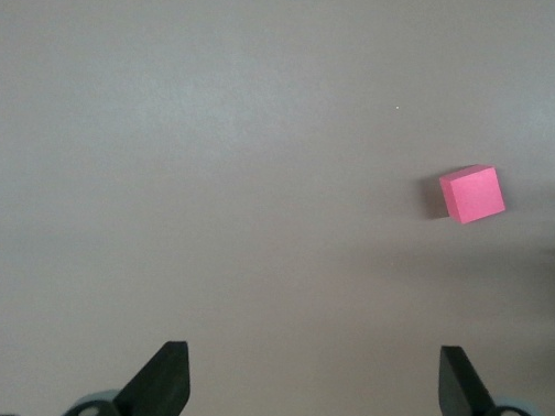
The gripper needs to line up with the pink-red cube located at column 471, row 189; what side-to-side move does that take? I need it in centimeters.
right by 17.6

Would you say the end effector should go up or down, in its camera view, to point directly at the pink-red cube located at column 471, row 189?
up

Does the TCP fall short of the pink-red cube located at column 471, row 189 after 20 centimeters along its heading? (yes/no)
yes

